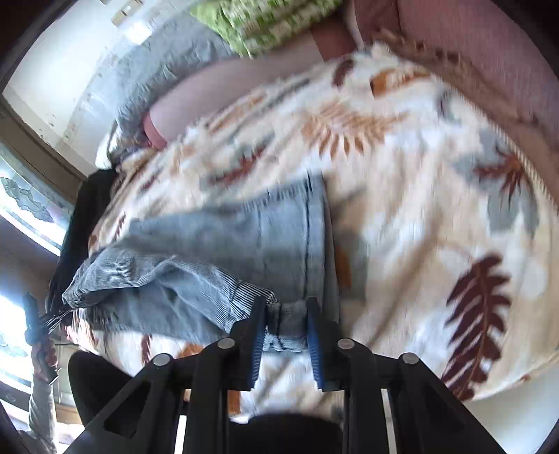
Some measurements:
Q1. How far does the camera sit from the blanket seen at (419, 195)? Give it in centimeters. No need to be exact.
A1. 16 centimeters

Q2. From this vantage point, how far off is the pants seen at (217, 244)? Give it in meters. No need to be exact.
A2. 0.23 meters

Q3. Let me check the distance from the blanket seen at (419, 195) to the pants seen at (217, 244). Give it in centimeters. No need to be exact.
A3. 21 centimeters

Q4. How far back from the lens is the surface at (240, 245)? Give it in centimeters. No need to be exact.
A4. 21 centimeters

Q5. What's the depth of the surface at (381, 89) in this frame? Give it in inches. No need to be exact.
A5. 10 inches

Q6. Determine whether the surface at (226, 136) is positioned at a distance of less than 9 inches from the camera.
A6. No

